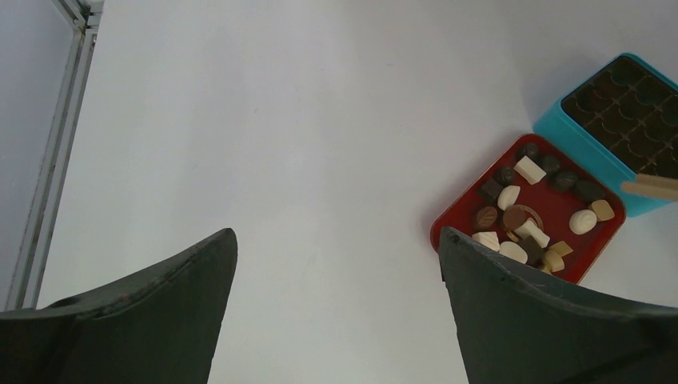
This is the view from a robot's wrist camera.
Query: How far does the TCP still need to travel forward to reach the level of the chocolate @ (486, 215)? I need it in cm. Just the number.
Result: 17.0
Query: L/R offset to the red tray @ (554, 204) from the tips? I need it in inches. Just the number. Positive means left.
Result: -11.4
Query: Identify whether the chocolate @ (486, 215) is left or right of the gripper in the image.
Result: right
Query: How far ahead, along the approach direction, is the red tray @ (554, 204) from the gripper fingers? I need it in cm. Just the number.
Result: 19.9
